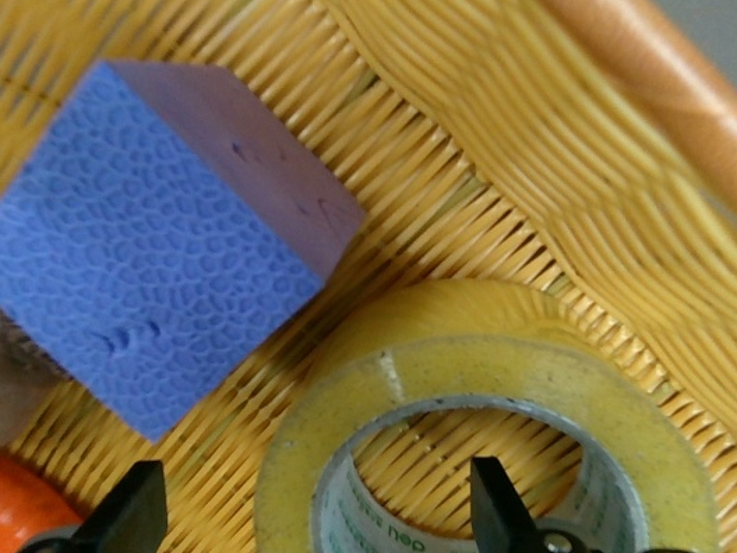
side offset from the gripper to the tape at x=440, y=345:
29 mm right
TCP correction for the basket at x=521, y=123:
48 mm right, 97 mm up
Wrist image vertical direction from the tool axis for the tape at x=440, y=345:
up
